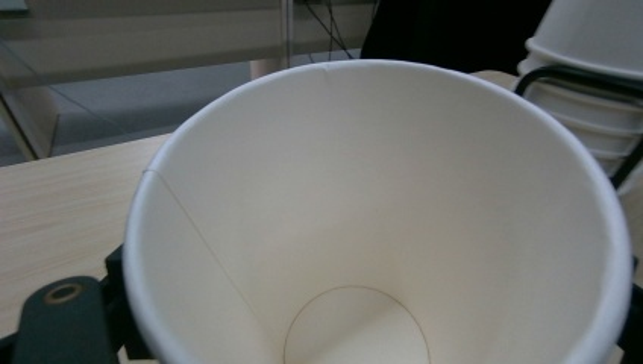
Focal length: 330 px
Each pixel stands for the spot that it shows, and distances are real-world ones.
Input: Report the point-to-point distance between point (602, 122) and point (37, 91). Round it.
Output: 2.0 meters
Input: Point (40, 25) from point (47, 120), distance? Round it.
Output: 0.5 meters
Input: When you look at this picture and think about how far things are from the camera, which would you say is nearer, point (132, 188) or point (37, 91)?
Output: point (132, 188)
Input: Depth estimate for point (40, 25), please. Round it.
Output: 1.2 meters
